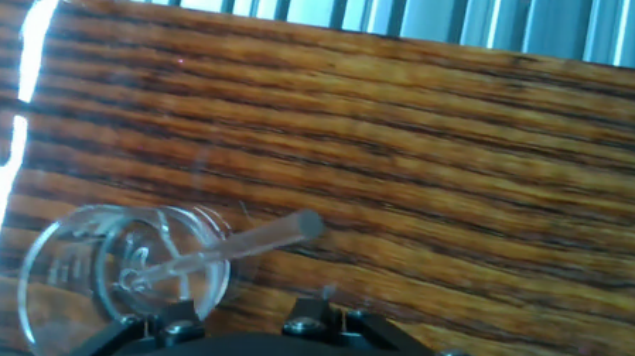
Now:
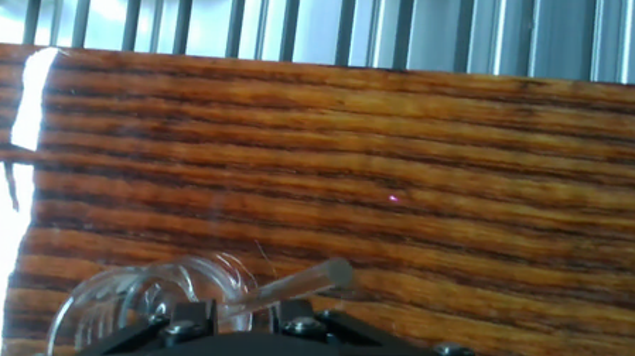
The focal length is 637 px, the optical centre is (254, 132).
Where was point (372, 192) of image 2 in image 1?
[356, 157]
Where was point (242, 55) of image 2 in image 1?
[237, 11]
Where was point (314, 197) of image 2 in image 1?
[299, 157]
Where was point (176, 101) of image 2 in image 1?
[167, 52]
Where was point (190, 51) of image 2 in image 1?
[185, 3]
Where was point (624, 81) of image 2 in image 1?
[616, 62]
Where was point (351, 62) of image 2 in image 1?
[345, 26]
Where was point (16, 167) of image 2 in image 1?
[4, 107]
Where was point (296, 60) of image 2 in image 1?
[290, 19]
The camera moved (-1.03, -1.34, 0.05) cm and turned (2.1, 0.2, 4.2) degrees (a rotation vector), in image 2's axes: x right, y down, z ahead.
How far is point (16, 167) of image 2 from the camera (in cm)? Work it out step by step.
In image 1: (4, 107)
Lens distortion: small
Corrected for the turn = (4, 107) rotated by (-2.1, -0.2, -4.2) degrees = (1, 149)
Parallax in y = 149 − 167 = -18 px
Pixels from centre = 149 − 132 = 17 px
Depth = (focal length × move down − pixels from centre × move ahead) ÷ parallax = (637 × (-1.34) − 17 × 0.05) ÷ (-18) = (-853.58 − 0.85) ÷ (-18) = -854.43 ÷ (-18) = 47.5 cm
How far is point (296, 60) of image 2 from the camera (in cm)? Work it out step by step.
In image 1: (290, 19)
Lens distortion: small
Corrected for the turn = (290, 19) rotated by (-2.1, -0.2, -4.2) degrees = (280, 41)
Parallax in y = 41 − 60 = -19 px
Pixels from centre = 41 − 132 = -91 px
Depth = (focal length × move down − pixels from centre × move ahead) ÷ parallax = (637 × (-1.34) − (-91) × 0.05) ÷ (-19) = (-853.58 − (-4.55)) ÷ (-19) = -849.03 ÷ (-19) = 44.7 cm
